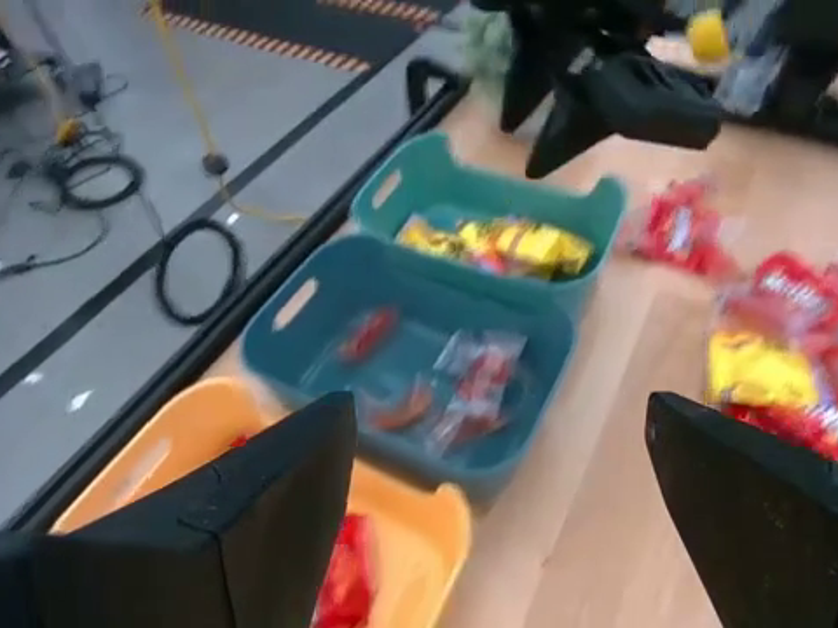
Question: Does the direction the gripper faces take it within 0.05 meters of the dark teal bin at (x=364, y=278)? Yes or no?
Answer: no

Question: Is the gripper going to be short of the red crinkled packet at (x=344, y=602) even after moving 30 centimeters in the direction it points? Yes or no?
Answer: no

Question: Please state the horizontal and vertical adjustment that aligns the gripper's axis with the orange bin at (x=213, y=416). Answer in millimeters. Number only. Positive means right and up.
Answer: -171, -129

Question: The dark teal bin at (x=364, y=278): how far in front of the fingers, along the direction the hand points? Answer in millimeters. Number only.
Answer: 344

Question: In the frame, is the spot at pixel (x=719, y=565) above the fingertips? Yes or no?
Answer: no

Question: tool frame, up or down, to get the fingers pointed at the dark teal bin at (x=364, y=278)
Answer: down

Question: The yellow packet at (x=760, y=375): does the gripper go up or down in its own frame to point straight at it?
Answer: down

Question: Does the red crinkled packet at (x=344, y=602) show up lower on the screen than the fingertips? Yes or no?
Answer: yes

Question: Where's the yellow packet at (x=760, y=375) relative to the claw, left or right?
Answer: right

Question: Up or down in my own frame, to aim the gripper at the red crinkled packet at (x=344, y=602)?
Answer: down

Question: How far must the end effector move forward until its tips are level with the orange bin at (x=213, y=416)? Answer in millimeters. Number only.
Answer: 226

